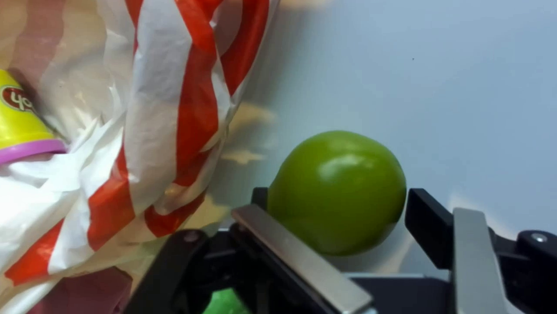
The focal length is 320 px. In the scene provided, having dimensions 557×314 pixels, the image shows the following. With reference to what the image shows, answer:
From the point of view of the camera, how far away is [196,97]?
142 millimetres

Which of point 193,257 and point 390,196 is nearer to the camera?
point 193,257

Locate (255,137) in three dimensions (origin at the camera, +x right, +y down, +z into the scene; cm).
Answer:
(-1.6, -1.4, 20.7)

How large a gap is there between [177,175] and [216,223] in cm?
8.1

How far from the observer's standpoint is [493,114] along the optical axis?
18.8 cm

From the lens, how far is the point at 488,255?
95 millimetres

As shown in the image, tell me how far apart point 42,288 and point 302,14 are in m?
0.20

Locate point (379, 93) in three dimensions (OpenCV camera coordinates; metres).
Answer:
(0.060, -0.039, 0.192)

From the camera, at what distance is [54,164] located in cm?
18.4

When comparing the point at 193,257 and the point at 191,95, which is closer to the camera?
the point at 193,257

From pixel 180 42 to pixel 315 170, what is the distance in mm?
83

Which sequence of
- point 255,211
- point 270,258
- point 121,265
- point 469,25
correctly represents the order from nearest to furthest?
point 270,258, point 255,211, point 469,25, point 121,265

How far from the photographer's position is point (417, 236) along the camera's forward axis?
0.16 m

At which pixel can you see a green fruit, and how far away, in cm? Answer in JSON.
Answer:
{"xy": [341, 179], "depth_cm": 15.3}

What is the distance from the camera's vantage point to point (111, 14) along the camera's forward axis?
6.44 inches

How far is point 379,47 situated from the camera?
185 millimetres

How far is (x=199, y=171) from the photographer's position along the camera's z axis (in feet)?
0.56

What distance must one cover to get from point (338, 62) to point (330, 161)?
68mm
